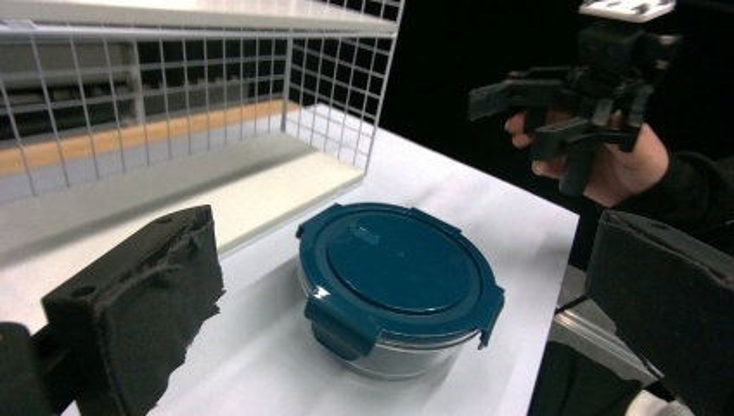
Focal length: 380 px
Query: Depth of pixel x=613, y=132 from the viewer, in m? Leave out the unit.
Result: 0.273
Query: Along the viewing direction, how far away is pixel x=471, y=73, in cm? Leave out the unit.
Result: 86.3
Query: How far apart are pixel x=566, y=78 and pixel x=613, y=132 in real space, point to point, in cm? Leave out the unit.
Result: 6.3
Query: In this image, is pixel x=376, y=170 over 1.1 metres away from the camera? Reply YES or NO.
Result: NO
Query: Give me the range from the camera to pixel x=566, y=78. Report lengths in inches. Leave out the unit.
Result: 12.0
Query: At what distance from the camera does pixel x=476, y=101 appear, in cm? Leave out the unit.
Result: 31.3
